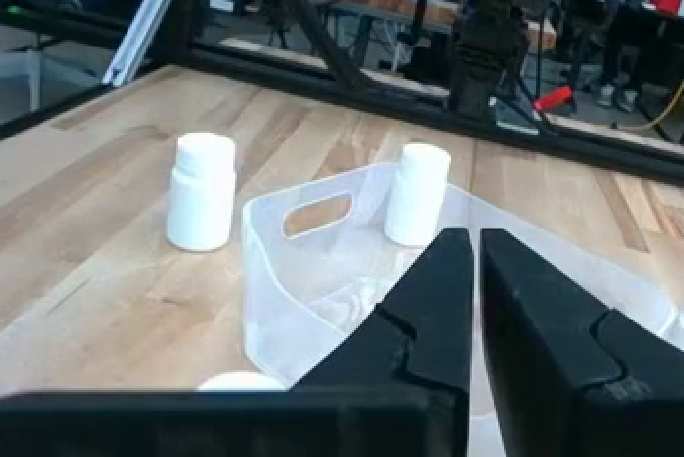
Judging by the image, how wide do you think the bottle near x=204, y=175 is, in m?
about 0.039m
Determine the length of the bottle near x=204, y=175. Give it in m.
about 0.077m
